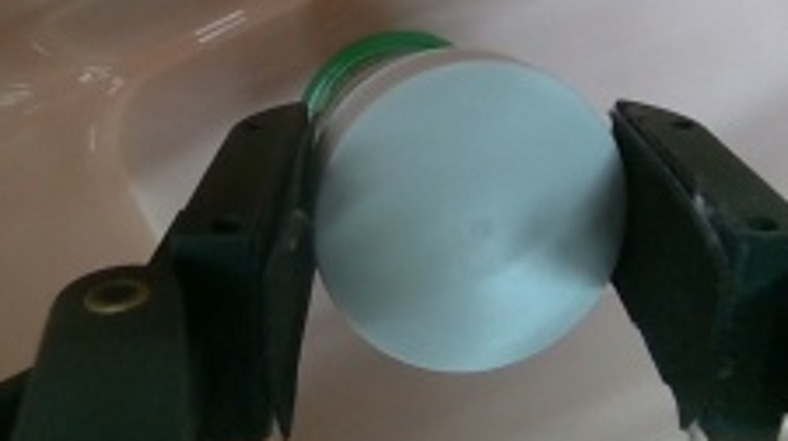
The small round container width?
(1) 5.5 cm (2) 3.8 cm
2
